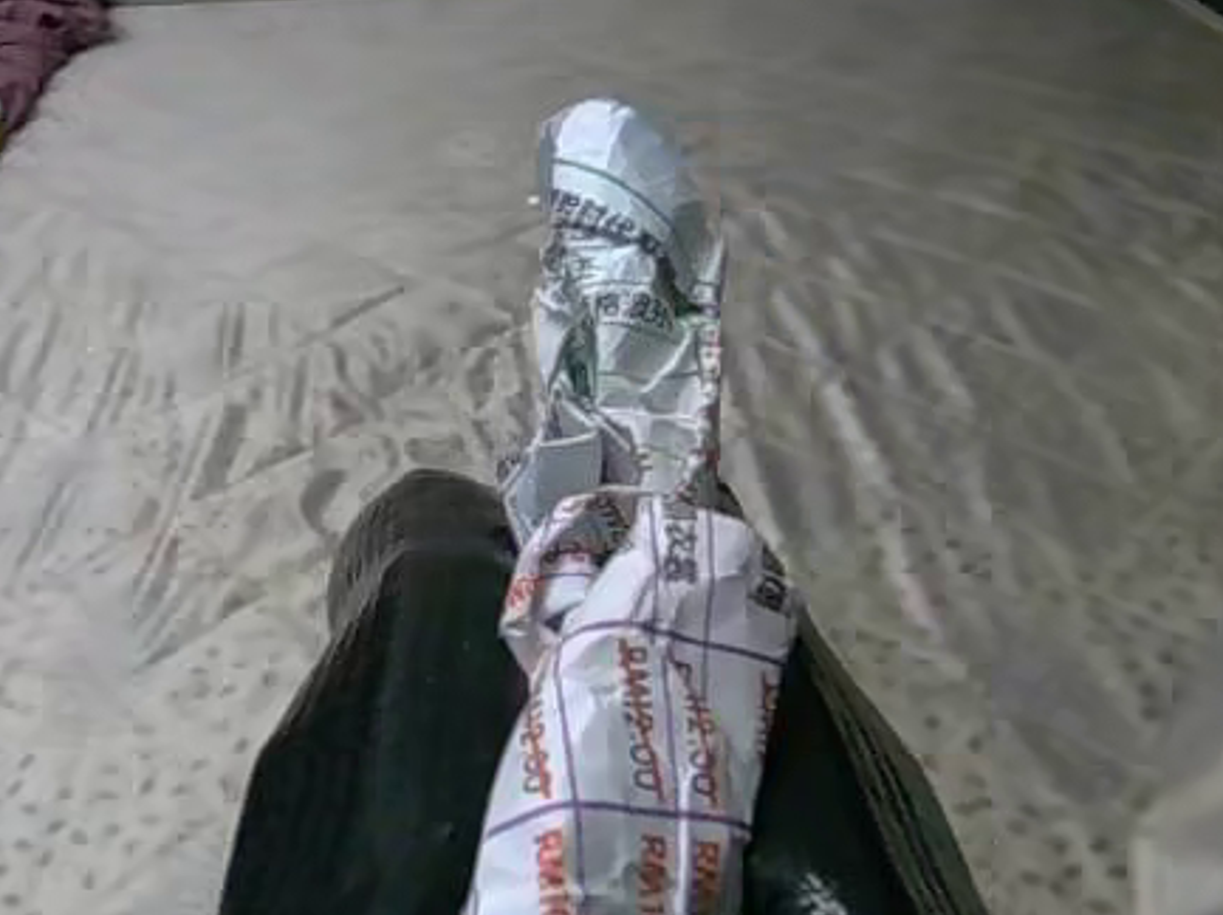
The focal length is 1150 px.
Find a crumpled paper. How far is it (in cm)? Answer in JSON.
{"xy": [619, 718], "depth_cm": 5.9}
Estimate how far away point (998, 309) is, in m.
0.784
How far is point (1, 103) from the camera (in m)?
1.095
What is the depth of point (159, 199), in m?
0.975
